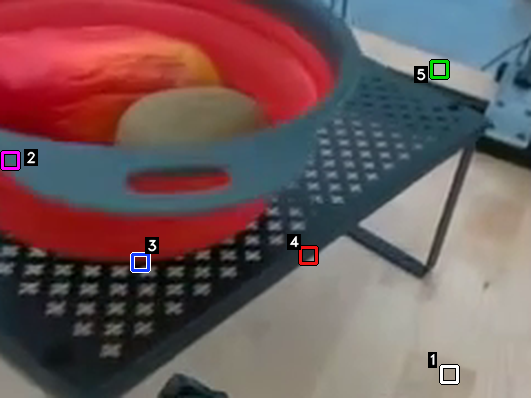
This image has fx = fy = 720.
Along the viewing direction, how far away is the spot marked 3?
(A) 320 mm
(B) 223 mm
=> (A)
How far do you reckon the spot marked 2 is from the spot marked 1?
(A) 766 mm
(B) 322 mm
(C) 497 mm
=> (B)
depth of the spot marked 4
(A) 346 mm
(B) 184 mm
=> (A)
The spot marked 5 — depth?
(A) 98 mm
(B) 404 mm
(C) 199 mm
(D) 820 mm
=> (D)
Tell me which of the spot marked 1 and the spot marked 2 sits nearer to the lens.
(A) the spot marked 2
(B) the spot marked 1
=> (A)
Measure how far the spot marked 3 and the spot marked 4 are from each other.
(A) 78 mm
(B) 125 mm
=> (A)
